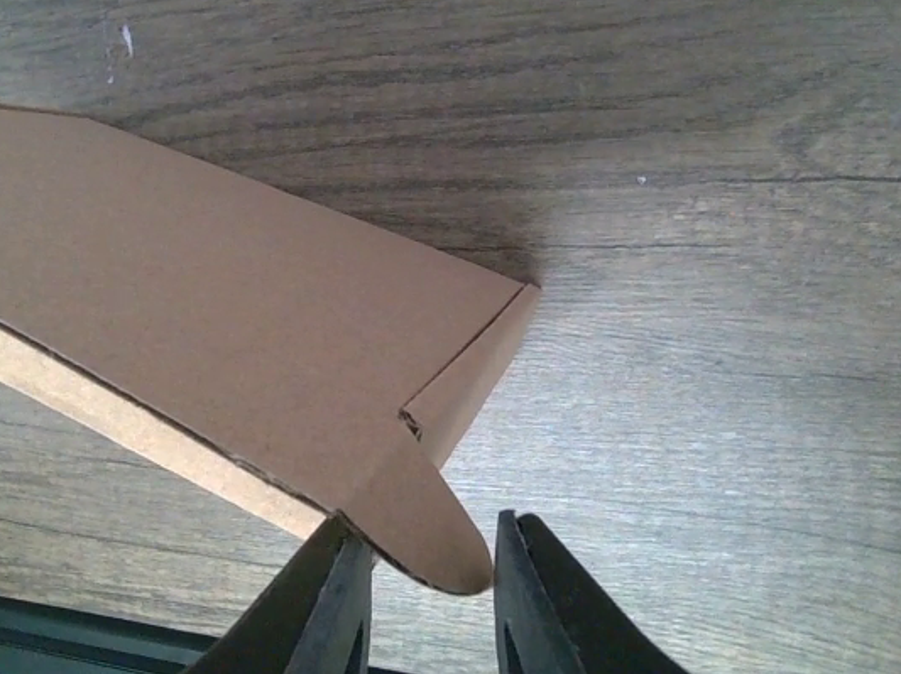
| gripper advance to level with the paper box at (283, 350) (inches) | 1.6 |
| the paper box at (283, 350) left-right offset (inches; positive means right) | -1.1 |
